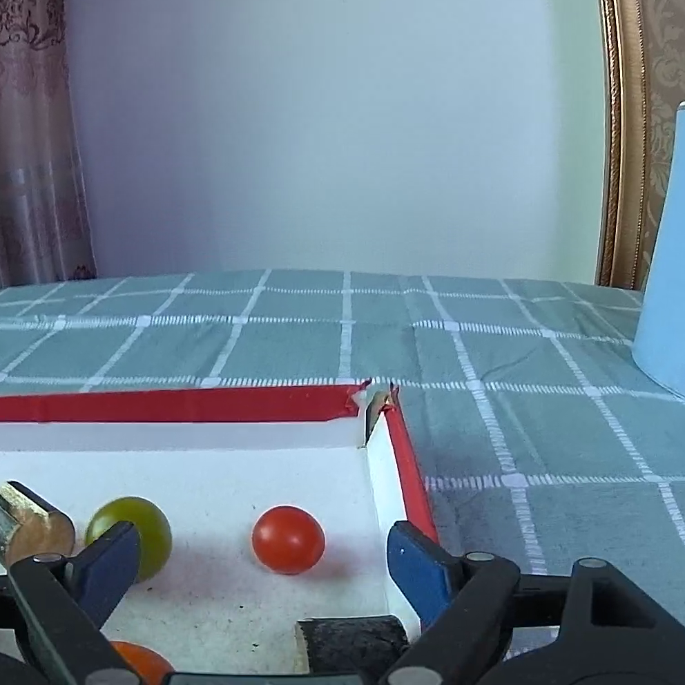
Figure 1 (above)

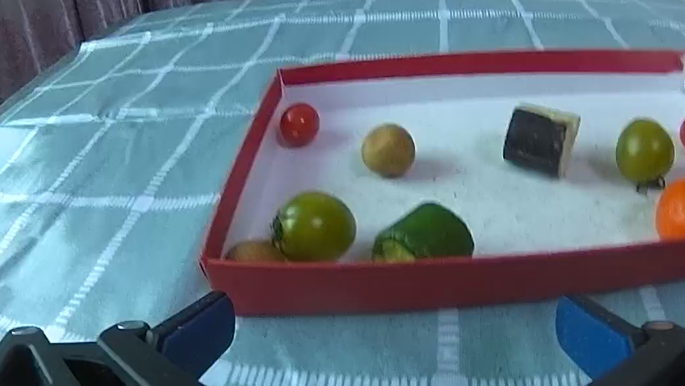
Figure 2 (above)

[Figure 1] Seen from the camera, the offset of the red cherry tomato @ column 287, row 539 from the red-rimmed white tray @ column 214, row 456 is 3.6 centimeters to the right, 2.5 centimeters down and 7.9 centimeters back.
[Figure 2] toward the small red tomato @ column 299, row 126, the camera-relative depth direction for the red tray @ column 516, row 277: farther
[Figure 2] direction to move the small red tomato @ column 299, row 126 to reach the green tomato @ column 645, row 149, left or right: right
